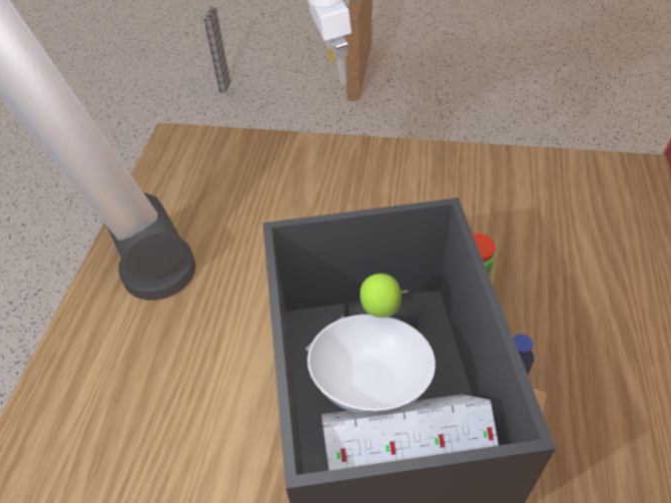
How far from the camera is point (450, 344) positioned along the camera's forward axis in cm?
102.4

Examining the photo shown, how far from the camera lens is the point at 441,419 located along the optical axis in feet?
2.558

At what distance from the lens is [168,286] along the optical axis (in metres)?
1.090

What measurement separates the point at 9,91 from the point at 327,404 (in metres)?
0.624

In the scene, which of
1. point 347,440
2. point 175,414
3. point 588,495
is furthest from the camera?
point 175,414

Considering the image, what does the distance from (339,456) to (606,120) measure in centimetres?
238.8

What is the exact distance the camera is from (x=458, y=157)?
133.1cm

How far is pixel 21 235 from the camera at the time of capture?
2.370m

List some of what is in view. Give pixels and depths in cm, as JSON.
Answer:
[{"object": "bowl", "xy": [370, 363], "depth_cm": 89.1}, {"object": "box", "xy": [408, 431], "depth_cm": 77.5}]

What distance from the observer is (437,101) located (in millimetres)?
2819

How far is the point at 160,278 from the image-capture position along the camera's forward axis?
43.22 inches

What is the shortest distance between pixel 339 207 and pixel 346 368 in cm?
44.6

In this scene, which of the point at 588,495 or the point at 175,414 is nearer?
the point at 588,495

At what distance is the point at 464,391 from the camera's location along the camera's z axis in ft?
3.175

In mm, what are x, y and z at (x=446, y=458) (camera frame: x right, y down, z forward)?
(122, 228, 679)

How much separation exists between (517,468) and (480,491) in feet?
0.228

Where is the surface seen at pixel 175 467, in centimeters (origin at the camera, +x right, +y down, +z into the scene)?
(-23.8, 32.0, 90.8)
